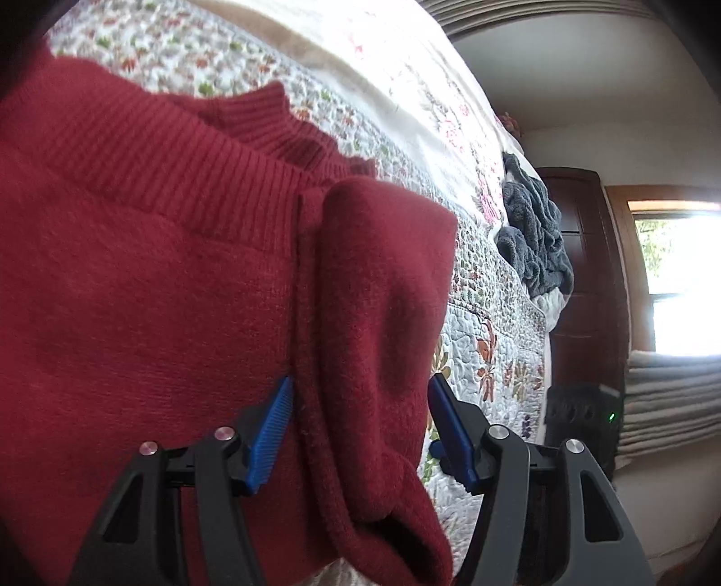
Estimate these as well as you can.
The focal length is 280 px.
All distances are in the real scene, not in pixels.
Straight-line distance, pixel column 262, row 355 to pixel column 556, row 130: 224.8 cm.
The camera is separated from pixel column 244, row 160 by 13.5 cm.
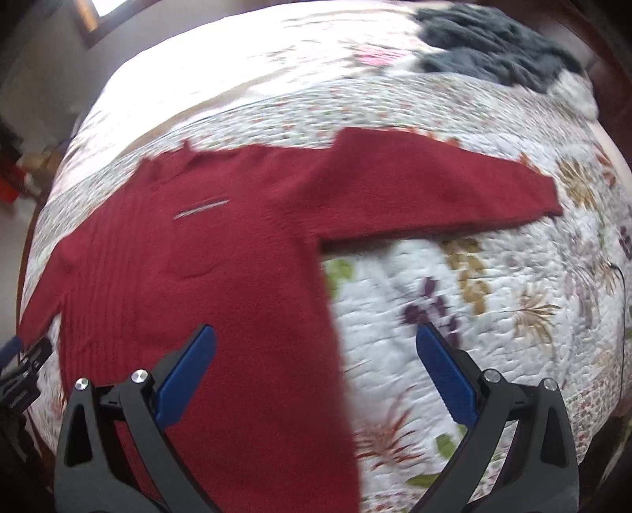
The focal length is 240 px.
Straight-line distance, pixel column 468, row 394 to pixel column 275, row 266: 21.4 cm.
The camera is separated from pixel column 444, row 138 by 29.0 cm.
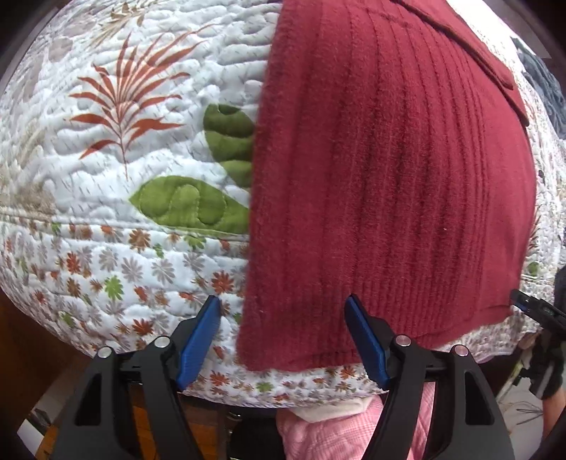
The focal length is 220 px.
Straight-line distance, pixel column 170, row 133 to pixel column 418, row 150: 14.6 cm.
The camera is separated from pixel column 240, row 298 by 10.5 cm.
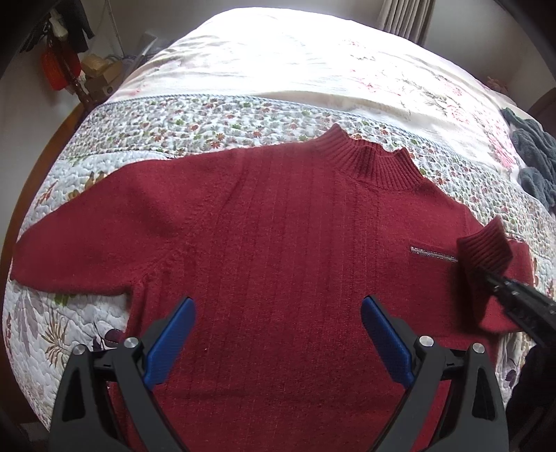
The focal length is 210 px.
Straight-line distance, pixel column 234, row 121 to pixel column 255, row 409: 35.8 cm.
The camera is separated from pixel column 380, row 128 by 29.2 cm.
